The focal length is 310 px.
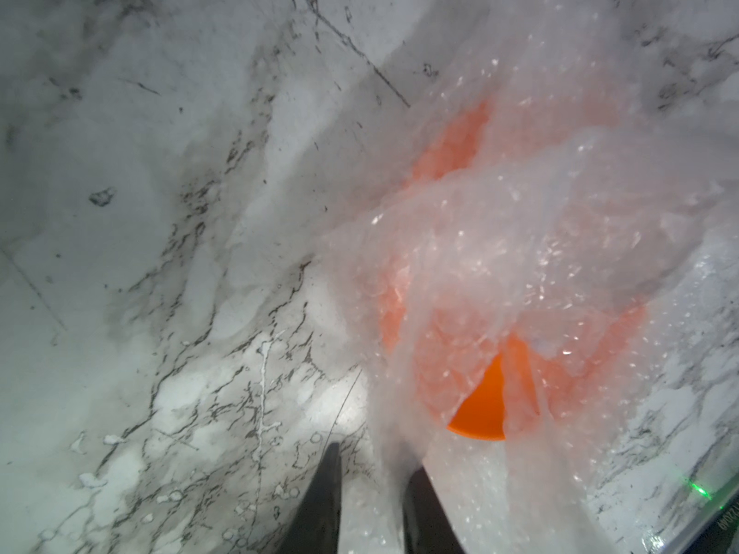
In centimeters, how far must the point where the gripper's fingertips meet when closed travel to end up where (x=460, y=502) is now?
12.2

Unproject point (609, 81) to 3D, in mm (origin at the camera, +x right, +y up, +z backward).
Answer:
(115, 88, -152)

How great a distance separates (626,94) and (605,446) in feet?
0.66

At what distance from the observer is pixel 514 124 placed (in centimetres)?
14.2

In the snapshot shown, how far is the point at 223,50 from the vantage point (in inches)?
4.24

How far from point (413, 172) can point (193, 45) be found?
0.09 metres

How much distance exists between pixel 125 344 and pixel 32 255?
0.04 meters

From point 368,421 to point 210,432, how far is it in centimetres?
7.2

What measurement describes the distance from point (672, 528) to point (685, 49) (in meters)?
0.33

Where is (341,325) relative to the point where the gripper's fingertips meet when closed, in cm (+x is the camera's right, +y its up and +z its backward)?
(-1.1, 3.2, -4.5)

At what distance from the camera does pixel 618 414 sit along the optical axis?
0.676 ft

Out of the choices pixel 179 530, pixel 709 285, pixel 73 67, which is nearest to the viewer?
pixel 73 67

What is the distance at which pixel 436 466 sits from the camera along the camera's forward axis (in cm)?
16.7

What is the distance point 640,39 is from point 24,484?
0.32m

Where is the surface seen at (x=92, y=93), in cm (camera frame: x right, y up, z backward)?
(-9.0, 5.6, -10.0)

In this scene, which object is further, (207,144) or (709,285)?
(709,285)

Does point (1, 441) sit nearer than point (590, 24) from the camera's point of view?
Yes

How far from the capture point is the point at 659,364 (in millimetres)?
208

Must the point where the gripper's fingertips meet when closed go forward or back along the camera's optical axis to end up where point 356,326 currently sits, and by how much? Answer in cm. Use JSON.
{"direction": "forward", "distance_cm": 4.6}

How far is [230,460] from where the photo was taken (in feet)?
0.45

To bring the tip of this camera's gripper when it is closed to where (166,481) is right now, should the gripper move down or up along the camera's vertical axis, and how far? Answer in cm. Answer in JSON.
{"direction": "down", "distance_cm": 3.0}

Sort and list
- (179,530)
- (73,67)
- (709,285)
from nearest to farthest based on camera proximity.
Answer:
1. (73,67)
2. (179,530)
3. (709,285)

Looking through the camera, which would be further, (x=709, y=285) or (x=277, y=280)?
(x=709, y=285)

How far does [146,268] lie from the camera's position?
113mm

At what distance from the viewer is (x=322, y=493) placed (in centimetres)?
7.8

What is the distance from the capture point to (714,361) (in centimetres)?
22.6

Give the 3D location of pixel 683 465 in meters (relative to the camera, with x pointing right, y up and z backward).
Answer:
(0.244, -0.137, -0.242)
